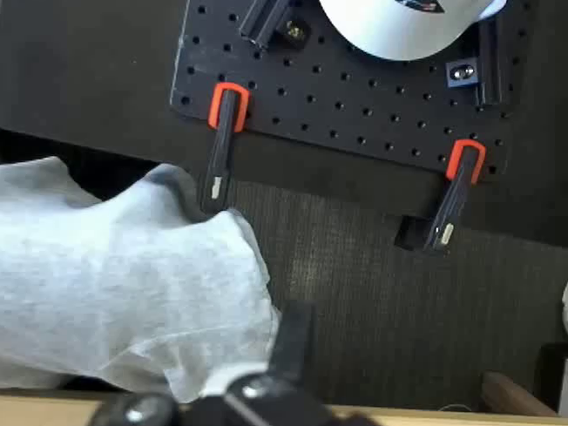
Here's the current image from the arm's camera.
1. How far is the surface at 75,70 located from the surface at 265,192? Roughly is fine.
84 centimeters
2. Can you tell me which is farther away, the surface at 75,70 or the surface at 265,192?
the surface at 265,192
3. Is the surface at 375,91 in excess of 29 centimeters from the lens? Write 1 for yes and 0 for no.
1
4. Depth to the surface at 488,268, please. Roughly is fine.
143 centimeters
